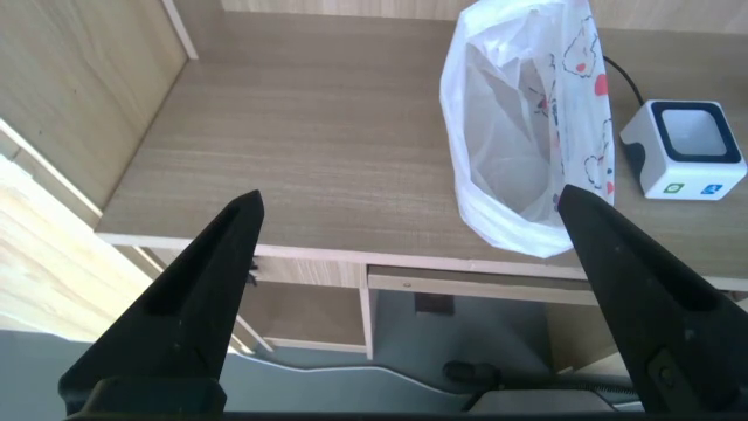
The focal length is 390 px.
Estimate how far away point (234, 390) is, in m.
1.02
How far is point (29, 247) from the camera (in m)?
0.52
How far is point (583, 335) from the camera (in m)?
0.88
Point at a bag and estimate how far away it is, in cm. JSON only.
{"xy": [523, 95], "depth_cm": 55.8}
